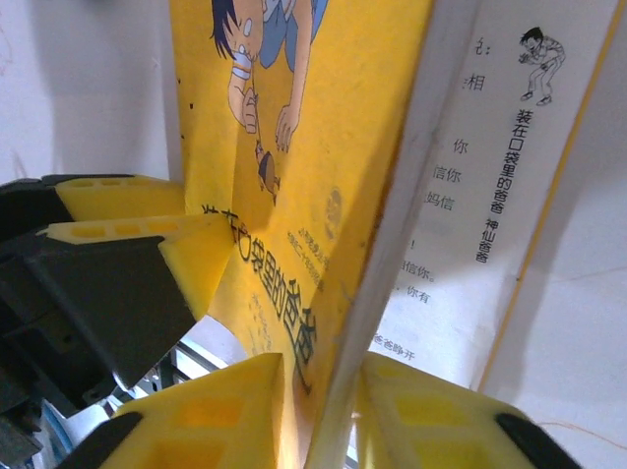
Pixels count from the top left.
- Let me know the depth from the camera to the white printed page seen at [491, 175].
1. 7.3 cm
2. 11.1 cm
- 2. 11.1 cm
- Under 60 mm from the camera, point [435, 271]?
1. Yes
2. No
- 2. No
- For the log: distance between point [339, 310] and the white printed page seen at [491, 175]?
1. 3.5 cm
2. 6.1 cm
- 2. 6.1 cm
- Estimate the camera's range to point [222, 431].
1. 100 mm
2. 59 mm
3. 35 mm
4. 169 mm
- 2. 59 mm
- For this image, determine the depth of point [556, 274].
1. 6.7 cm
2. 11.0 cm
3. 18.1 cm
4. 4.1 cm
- 2. 11.0 cm
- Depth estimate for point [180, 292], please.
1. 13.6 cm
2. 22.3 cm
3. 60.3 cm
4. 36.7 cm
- 1. 13.6 cm
